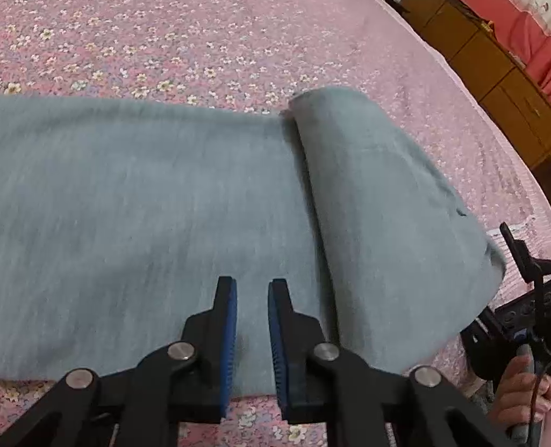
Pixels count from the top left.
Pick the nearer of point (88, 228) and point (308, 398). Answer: point (308, 398)
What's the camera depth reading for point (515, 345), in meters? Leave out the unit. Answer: 0.234
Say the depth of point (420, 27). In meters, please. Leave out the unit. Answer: 1.946
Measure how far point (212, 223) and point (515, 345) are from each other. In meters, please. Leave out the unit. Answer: 0.291
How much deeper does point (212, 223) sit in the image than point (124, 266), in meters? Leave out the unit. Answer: 0.037
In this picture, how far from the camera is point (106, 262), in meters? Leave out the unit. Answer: 0.147
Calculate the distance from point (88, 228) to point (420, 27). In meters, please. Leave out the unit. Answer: 2.576
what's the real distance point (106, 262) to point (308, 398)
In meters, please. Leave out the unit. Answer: 0.121
